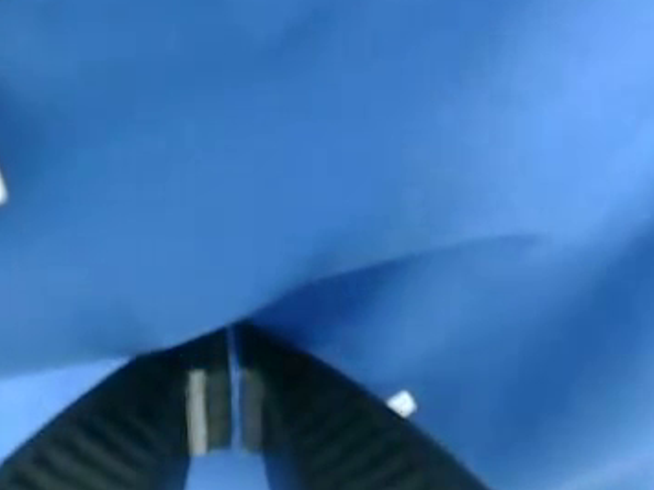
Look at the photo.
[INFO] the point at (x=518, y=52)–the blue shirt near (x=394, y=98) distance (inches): 0.6
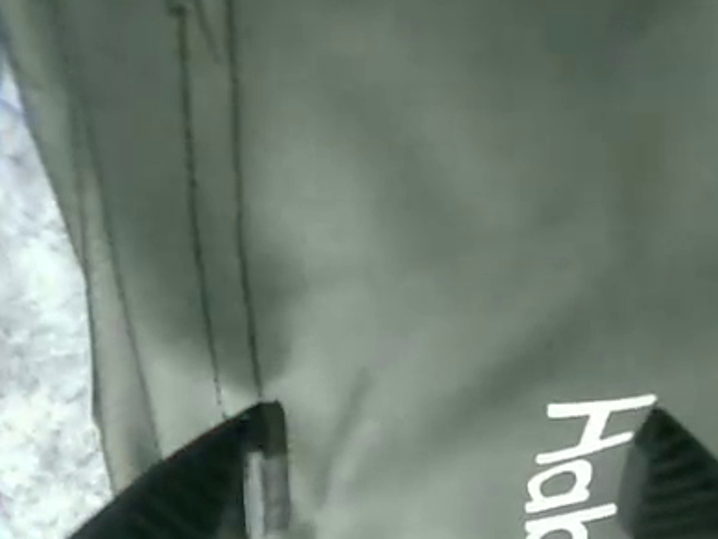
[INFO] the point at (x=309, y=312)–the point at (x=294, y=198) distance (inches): 0.8
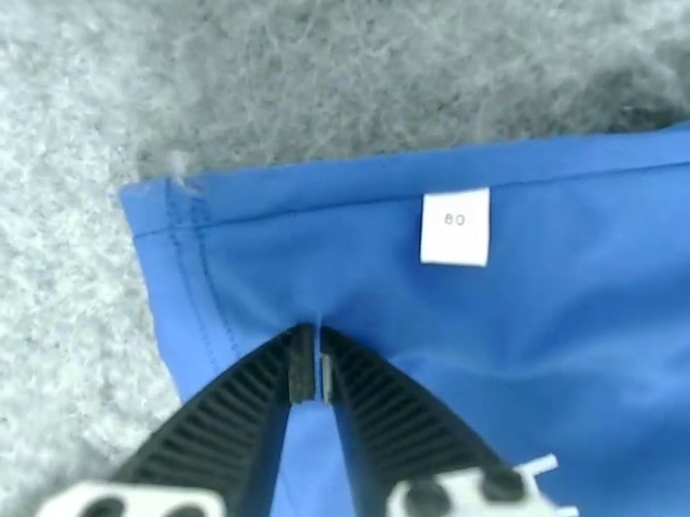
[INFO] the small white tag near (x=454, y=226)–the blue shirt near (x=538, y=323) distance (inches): 1.3
